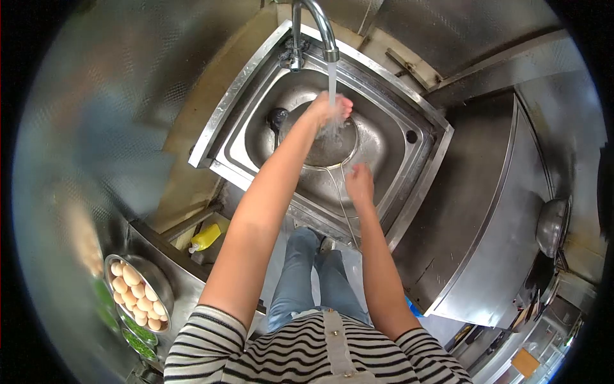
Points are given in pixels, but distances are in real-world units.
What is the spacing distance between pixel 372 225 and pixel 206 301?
324 millimetres

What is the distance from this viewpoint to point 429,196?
49.5 cm

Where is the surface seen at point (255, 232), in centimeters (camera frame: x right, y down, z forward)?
(-7.9, 5.5, 26.0)

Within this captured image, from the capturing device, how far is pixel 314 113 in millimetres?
328

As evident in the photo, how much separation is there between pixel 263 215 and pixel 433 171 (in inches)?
16.72

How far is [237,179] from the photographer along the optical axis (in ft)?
1.566

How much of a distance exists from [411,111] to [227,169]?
54.1 cm

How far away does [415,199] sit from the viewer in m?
0.451

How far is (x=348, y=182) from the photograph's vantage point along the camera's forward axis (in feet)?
1.491

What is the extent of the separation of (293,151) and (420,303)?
1.377ft

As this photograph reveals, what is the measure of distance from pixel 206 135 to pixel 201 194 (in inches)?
25.11

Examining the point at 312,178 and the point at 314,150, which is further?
the point at 312,178

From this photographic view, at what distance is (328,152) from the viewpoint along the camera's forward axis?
0.518 m

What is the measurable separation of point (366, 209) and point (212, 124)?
0.387m

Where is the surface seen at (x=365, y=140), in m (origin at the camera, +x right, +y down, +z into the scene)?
(0.184, -0.181, 0.655)

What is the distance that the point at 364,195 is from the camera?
1.348 feet

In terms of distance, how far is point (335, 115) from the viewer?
1.211 ft

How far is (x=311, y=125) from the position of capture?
0.331m

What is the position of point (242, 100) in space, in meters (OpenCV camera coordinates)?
(-0.176, -0.228, 0.428)
